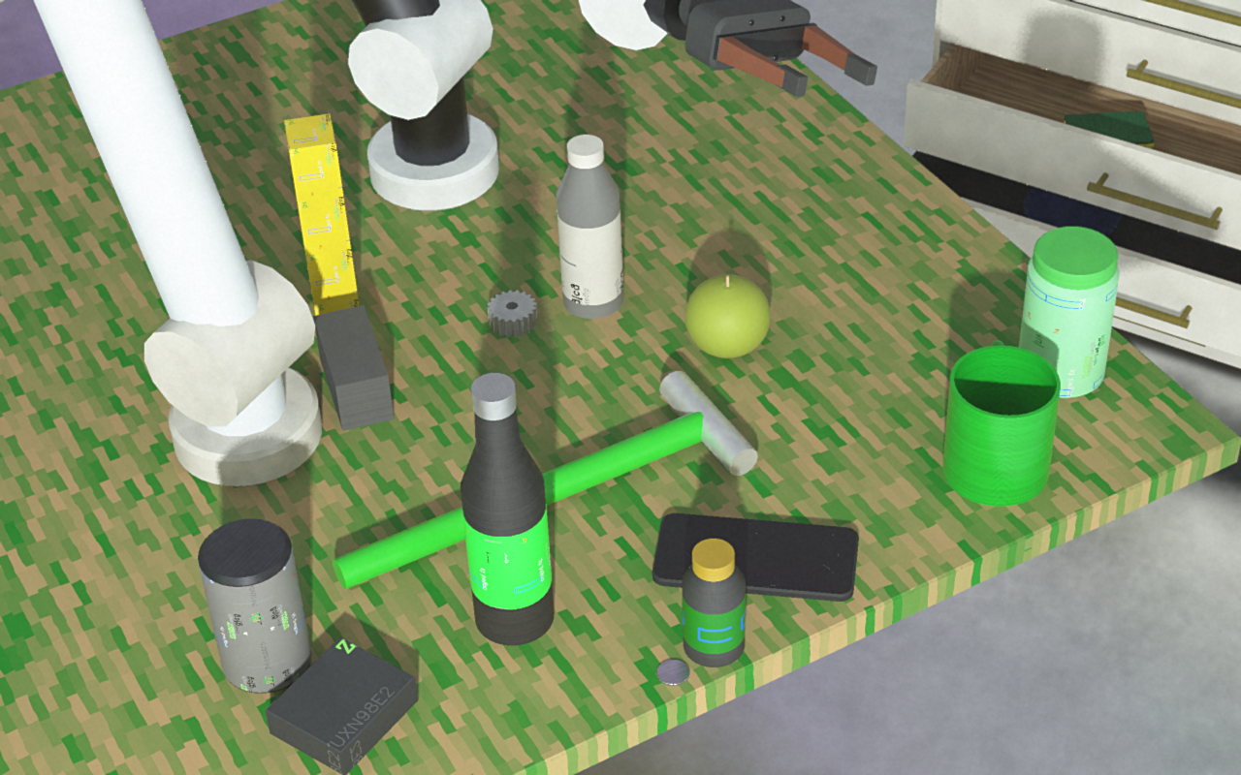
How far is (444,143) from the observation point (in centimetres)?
204.9

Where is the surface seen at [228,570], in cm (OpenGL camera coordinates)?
(-27.4, -12.7, -156.4)

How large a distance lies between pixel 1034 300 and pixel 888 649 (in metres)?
0.813

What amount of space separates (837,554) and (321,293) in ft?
1.704

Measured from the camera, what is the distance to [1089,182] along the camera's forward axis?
269.7 cm

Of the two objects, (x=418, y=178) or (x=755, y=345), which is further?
(x=418, y=178)

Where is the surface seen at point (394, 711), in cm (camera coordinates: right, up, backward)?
(-16.2, -23.2, -160.4)

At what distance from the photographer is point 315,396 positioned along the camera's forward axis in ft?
6.010

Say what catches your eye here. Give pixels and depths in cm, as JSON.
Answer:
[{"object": "box", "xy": [342, 705], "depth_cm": 159.2}]

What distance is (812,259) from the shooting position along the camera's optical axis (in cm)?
199.6

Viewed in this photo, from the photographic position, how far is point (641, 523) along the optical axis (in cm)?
175.7

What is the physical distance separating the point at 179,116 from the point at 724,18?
0.472 meters

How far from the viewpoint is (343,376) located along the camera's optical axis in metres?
1.824

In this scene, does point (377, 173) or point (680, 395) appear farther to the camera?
point (377, 173)

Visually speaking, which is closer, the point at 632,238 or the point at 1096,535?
the point at 632,238

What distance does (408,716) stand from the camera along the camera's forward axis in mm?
1619

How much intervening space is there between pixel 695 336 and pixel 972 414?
0.894 feet

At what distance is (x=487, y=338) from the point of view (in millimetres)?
1930
